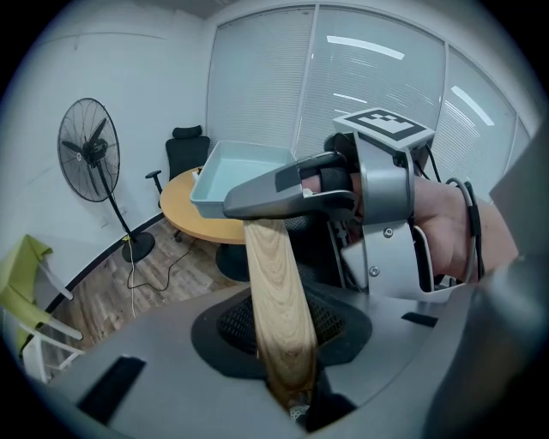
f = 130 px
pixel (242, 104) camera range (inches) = 37.4
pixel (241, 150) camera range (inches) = 8.7
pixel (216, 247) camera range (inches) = 45.6
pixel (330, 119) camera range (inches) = 31.2
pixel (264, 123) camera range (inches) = 38.9
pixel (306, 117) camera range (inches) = 33.4
